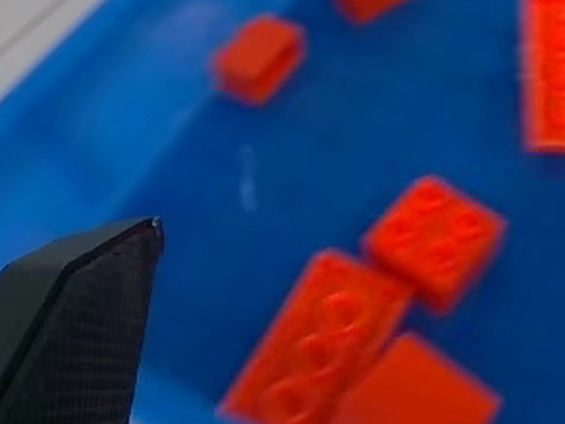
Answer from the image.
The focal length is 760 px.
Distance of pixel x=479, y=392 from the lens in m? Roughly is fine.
0.19 meters
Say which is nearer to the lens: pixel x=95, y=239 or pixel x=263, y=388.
pixel x=95, y=239
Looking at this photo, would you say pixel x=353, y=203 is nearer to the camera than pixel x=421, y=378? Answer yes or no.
no
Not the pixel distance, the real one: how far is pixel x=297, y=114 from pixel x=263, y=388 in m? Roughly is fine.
0.11 meters
